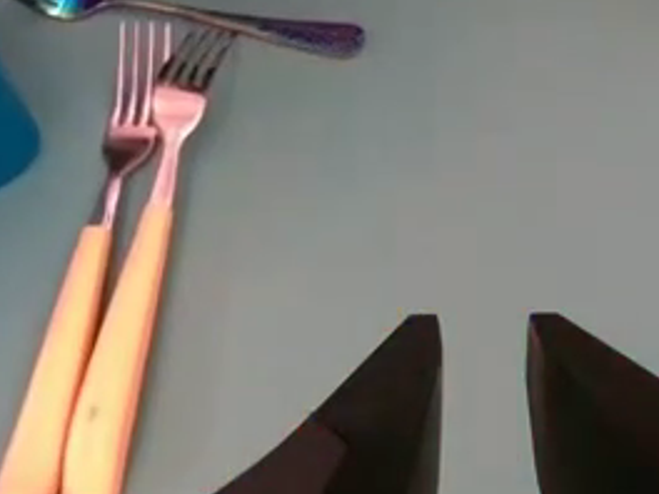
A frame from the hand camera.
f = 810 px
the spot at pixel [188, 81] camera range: 33.6 centimeters
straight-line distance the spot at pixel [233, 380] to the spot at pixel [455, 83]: 14.6 centimeters
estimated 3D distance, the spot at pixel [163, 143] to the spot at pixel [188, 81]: 2.8 centimeters
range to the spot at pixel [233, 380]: 29.0 centimeters
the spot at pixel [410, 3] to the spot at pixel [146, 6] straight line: 11.9 centimeters
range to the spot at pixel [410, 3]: 34.6 centimeters
